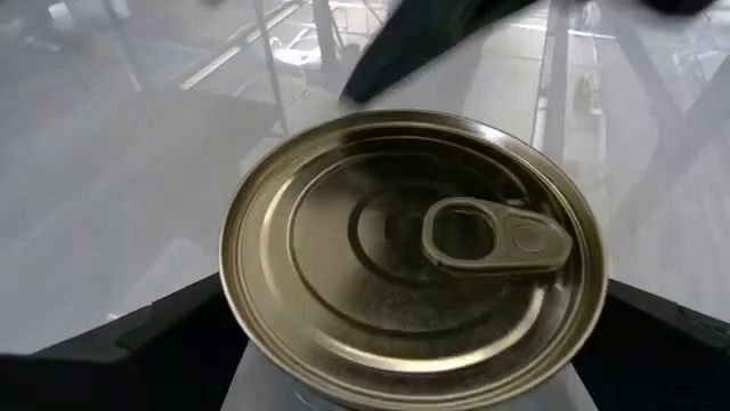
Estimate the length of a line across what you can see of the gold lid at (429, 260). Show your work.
True size ≈ 8.1 cm
Edge pixels: (220, 260), (605, 260)
Size in the image = 605 - 220 = 385 px
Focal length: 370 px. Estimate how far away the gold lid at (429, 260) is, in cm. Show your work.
Depth = focal length * true size / size in the image = 370 * 8.1 / 385 = 7.8 cm
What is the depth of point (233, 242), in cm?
8.2
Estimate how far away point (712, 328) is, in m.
0.065
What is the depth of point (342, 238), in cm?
8.8
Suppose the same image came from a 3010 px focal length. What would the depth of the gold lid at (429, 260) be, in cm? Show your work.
Depth = focal length * true size / size in the image = 3010 * 8.1 / 385 = 63.3 cm
